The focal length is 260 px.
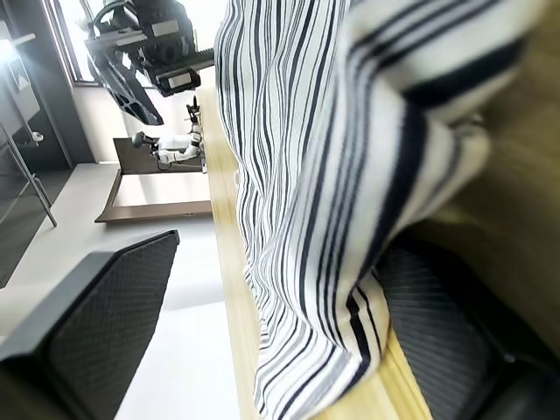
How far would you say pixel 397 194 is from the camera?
6.9 centimetres

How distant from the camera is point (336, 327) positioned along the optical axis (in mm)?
97

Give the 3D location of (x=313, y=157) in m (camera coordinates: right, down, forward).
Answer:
(0.009, -0.021, 0.082)

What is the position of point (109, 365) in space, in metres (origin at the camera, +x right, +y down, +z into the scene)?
(-0.042, 0.034, 0.064)

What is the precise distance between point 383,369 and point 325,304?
35 mm

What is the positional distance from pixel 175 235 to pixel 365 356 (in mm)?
83

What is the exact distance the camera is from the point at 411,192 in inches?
2.67

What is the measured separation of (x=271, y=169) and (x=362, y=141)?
8.8 cm

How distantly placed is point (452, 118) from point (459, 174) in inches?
0.51

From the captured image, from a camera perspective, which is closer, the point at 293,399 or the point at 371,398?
the point at 371,398

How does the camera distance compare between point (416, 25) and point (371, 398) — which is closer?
point (416, 25)

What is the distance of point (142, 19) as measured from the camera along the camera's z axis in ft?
0.66

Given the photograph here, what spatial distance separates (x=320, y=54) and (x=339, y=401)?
0.510 ft

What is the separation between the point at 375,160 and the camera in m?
0.07

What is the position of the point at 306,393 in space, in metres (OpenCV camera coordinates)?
(0.013, 0.090, 0.142)

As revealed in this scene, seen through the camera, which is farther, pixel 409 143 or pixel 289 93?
pixel 289 93

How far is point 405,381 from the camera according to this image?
0.09 meters

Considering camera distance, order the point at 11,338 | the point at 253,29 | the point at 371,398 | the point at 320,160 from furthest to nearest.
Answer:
the point at 253,29 → the point at 371,398 → the point at 320,160 → the point at 11,338

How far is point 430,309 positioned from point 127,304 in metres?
0.07

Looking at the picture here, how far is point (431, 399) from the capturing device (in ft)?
0.21

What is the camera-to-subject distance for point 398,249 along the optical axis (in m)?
0.07

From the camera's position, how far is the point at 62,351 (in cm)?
5.1

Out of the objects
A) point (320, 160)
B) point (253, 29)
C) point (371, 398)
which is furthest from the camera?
point (253, 29)
